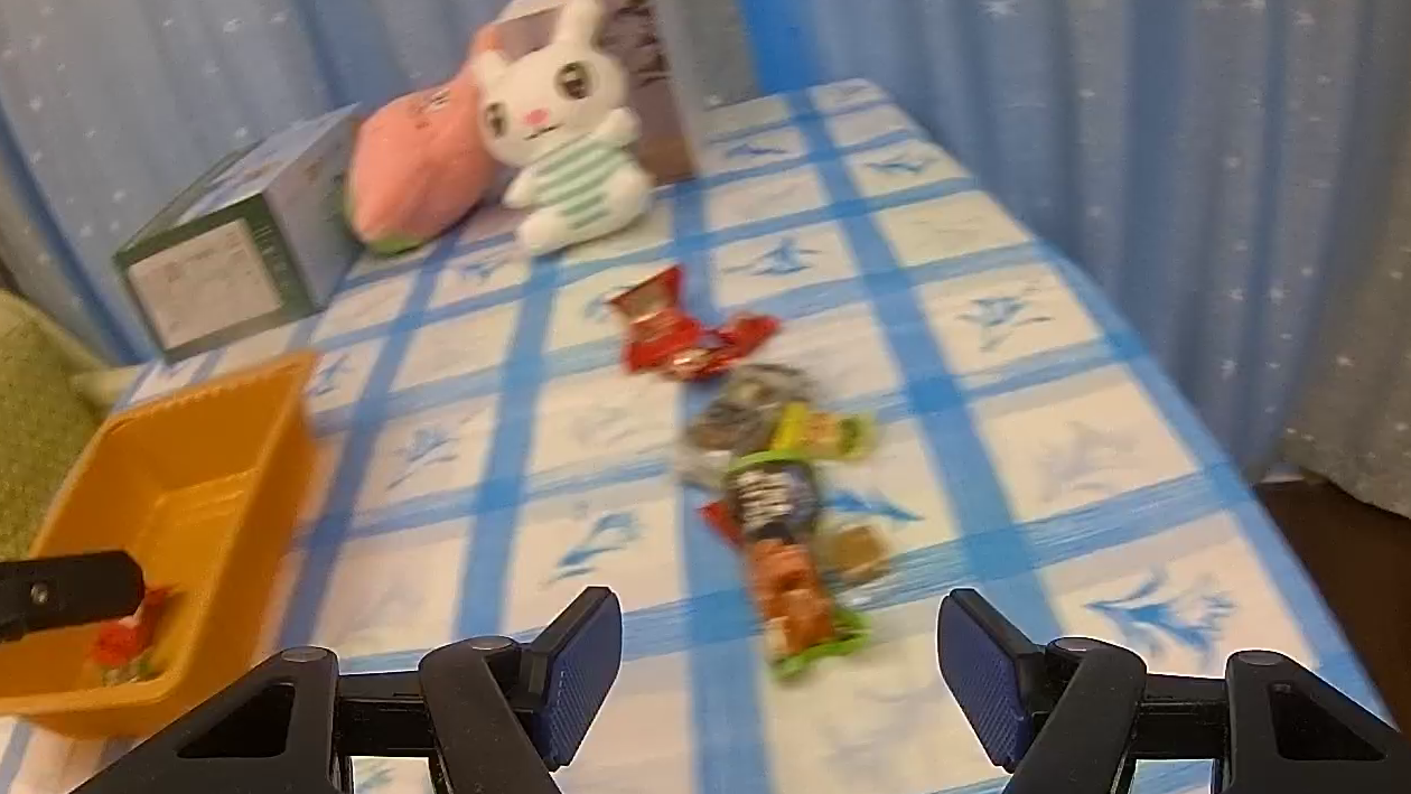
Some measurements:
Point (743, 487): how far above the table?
1.8 cm.
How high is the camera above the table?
28.3 cm.
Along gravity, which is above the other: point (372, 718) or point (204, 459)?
Point (372, 718).
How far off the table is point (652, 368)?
0.0 cm.
